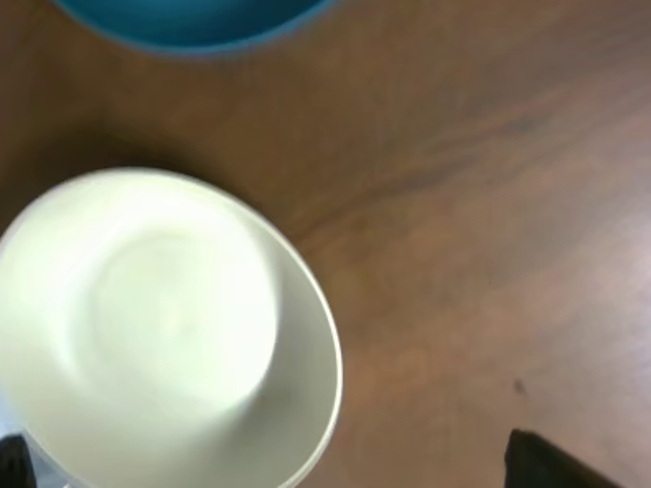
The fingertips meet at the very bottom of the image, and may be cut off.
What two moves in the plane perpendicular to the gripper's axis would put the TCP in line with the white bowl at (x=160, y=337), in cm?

Shift 6.0 cm left and 10.2 cm down.

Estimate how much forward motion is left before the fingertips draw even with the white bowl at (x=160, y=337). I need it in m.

Approximately 0.207 m.

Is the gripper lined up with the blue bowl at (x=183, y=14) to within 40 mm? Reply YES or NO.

NO

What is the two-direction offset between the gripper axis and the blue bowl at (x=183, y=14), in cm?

Move the gripper 3.7 cm left and 7.6 cm up.

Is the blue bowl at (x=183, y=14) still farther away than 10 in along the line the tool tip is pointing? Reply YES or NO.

NO

